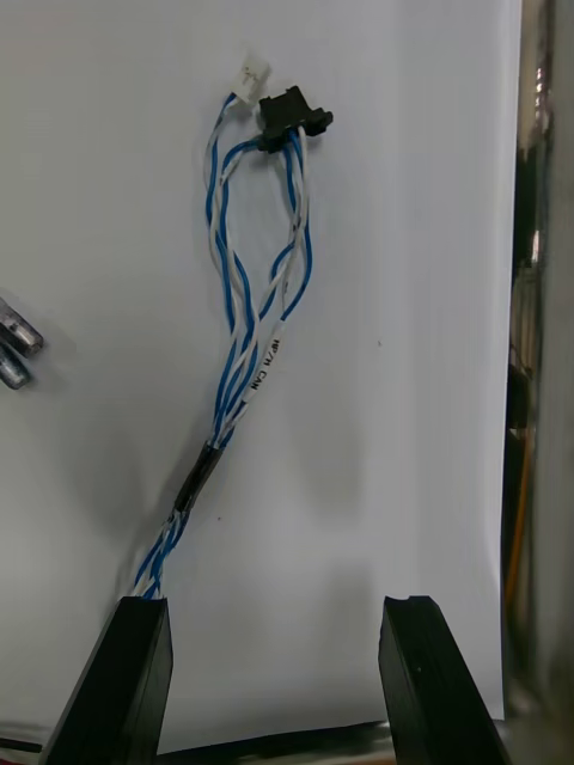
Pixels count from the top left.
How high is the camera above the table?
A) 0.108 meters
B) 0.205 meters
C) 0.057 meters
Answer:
A)
